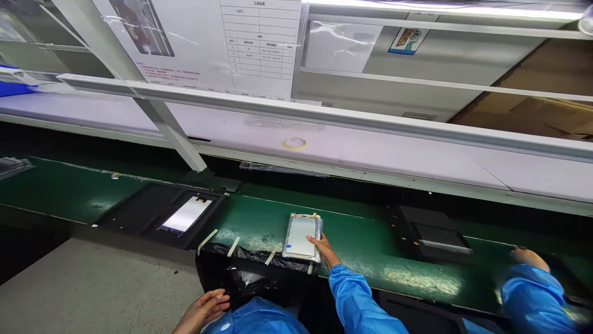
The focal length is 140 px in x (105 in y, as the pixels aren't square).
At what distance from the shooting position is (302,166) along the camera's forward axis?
19.44 inches

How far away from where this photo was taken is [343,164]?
48.7 centimetres

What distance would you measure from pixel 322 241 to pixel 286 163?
18.04 inches

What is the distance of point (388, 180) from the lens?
18.61 inches

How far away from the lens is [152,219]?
0.66m

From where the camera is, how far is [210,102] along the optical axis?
11.04 inches

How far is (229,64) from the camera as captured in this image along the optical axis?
231 millimetres

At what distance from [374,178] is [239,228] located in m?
0.70

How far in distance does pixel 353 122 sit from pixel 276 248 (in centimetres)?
75.7

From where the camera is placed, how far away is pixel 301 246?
581mm

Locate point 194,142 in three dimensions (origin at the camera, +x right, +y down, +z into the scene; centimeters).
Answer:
(-34.3, -10.1, 51.6)

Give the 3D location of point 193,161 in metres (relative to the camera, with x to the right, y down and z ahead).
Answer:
(-0.367, -0.014, 0.550)

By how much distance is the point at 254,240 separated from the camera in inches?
26.78

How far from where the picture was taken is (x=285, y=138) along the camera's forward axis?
1.913ft

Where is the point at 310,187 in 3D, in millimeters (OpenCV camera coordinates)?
(154, 233, 1068)
